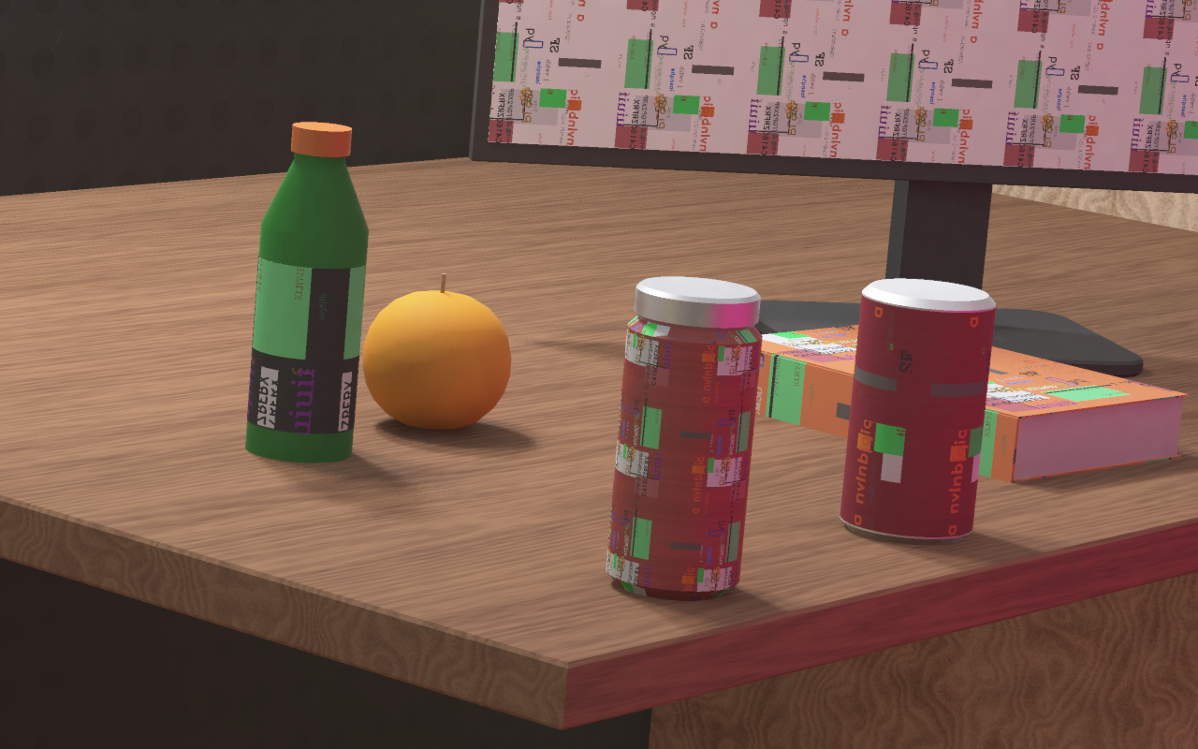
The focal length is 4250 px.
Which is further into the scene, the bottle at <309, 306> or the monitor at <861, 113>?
monitor
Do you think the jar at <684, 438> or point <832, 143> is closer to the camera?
jar at <684, 438>
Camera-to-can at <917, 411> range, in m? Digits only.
2.06
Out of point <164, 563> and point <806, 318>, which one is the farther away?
point <806, 318>
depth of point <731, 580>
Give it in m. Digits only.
1.93
